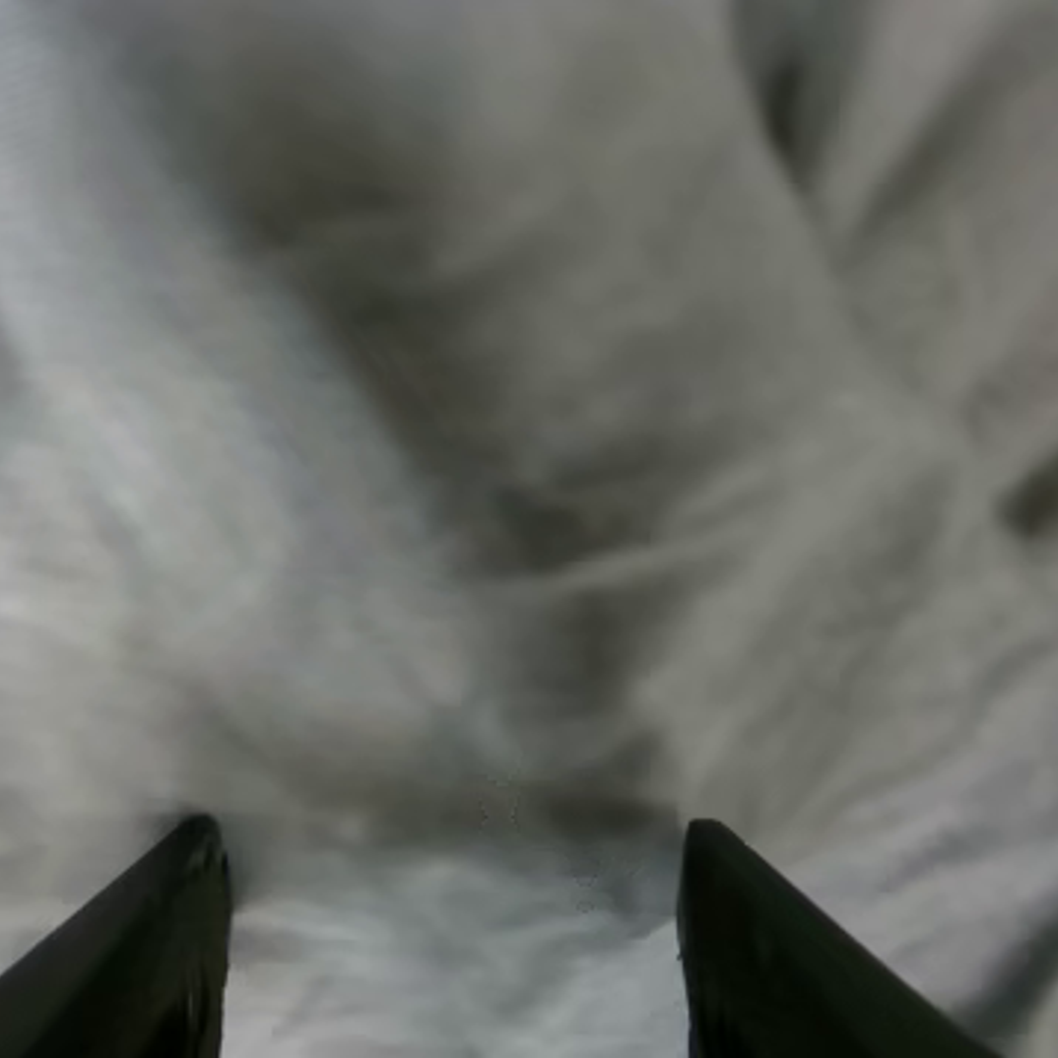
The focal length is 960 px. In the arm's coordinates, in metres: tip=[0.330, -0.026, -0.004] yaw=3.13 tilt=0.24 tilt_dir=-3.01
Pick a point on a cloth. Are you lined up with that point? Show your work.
Cloth: at (477, 432)
Where the gripper would land: (432, 800)
Error right in the picture ~ 0.005 m
Error up in the picture ~ 0.042 m
Picture right, in the arm's axes = (cos(yaw), sin(yaw)) = (cos(3.13), sin(3.13)) = (-1.000, 0.012)
Picture up, in the arm's axes = (-sin(yaw), cos(yaw)) = (-0.012, -1.000)
Move = error right * picture right + error up * picture up = 0.005 * (-1.000, 0.012) + 0.042 * (-0.012, -1.000) = (-0.006, -0.042) m
Target = tip + move = (0.330, -0.026) + (-0.006, -0.042) = (0.324, -0.068) m
Distance to move = sqrt((-0.006)**2 + (-0.042)**2) = 0.042 m
Lined up (within 0.02 m)? 0.042 >= 0.02, so no
